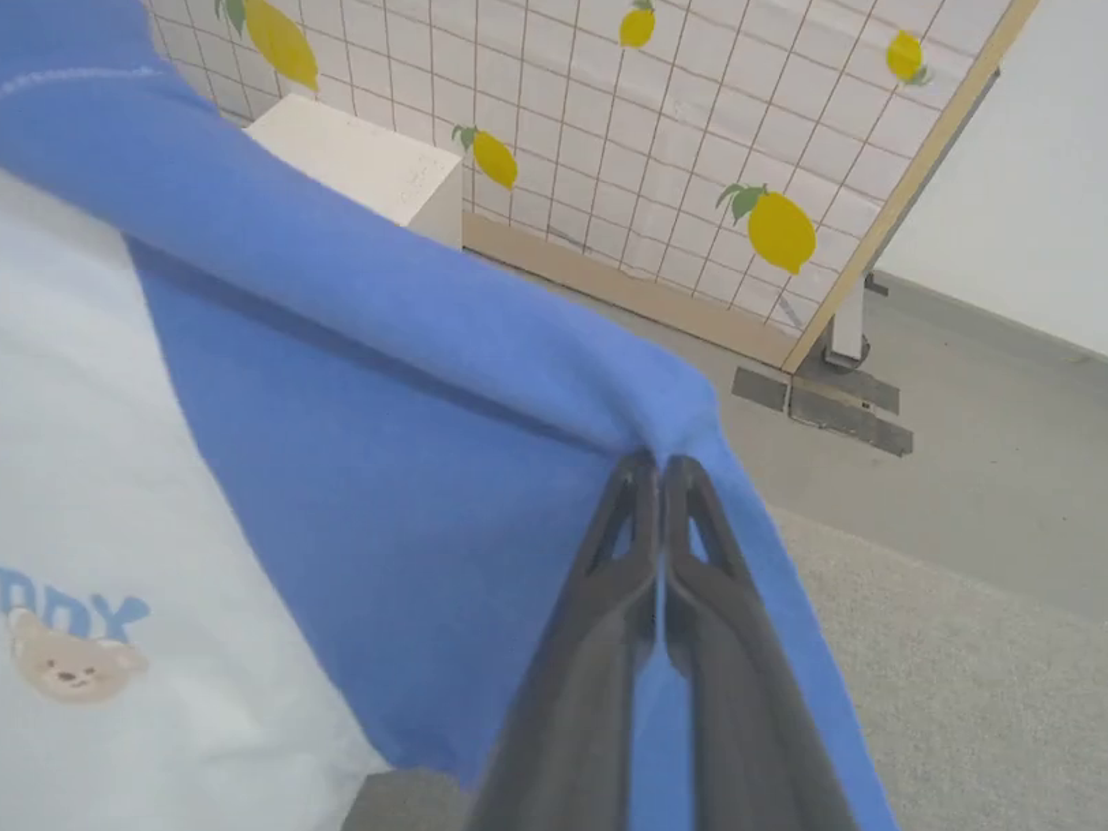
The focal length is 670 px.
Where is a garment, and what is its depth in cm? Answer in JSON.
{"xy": [261, 414], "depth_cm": 13.0}
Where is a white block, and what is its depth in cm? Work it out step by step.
Pixel: (389, 171)
Edge pixels: (261, 116), (462, 204)
Apparent span = sqrt((462 - 261)**2 + (204 - 116)**2) = 219 px
Real span ~ 24.1 cm
Depth = focal length * real span / apparent span = 670 * 24.1 / 219 = 73.7 cm
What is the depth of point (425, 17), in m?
0.663
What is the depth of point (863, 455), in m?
0.857
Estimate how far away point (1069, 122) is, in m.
0.732
